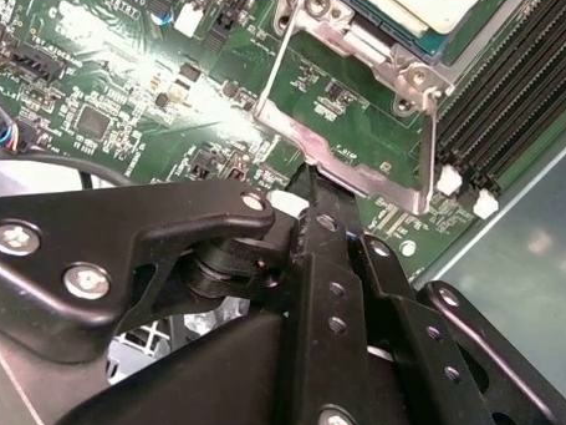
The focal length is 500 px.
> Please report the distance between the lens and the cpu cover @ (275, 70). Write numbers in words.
one hundred eighty-five millimetres
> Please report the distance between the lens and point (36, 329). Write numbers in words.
sixty-five millimetres
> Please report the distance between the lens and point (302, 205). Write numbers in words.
one hundred thirty-six millimetres
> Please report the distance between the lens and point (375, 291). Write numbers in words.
one hundred eight millimetres
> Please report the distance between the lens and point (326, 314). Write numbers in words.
eighty-three millimetres
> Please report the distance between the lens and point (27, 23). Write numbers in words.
one hundred seventy-nine millimetres
